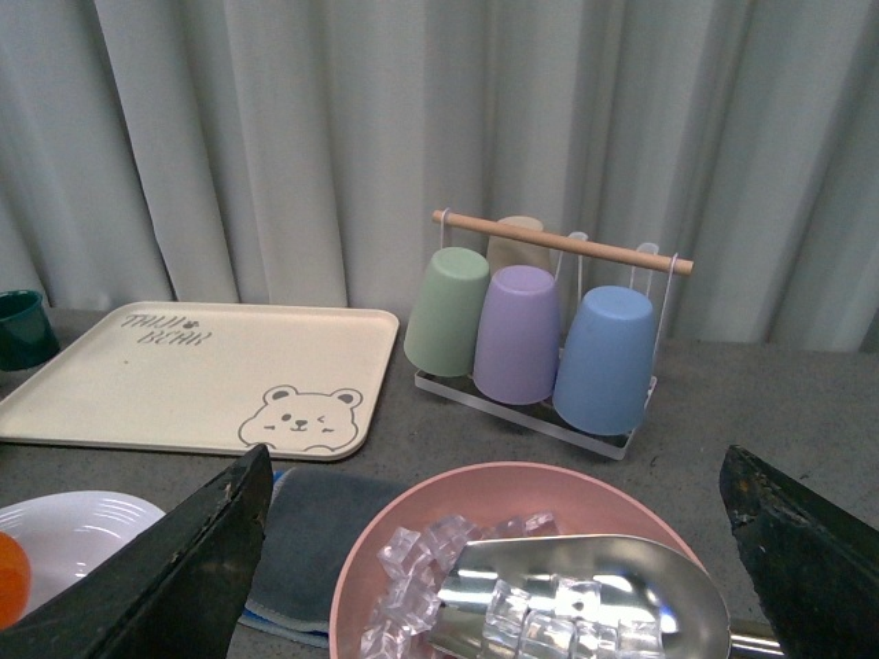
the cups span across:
2.7in
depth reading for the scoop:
11.3in
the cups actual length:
4.8in
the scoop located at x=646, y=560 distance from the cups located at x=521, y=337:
8.3in
